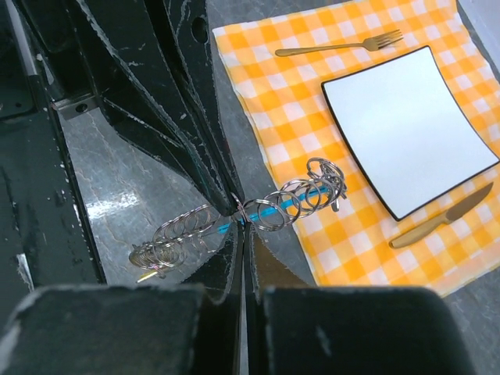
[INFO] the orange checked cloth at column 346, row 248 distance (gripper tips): 28.0 centimeters
